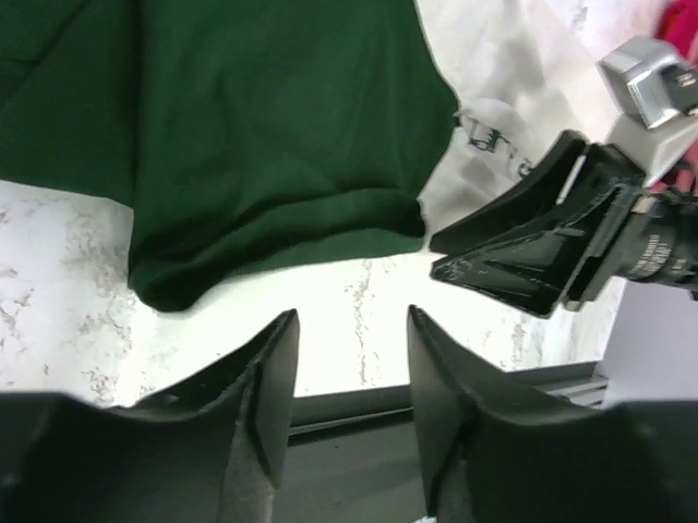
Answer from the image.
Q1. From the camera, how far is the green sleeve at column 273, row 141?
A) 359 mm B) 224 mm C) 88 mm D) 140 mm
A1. B) 224 mm

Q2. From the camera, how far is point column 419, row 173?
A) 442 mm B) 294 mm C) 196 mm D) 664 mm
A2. B) 294 mm

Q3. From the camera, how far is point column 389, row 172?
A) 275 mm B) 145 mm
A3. A) 275 mm

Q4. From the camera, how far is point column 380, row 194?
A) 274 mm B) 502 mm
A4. A) 274 mm

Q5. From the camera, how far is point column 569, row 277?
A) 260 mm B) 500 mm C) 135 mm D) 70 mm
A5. A) 260 mm

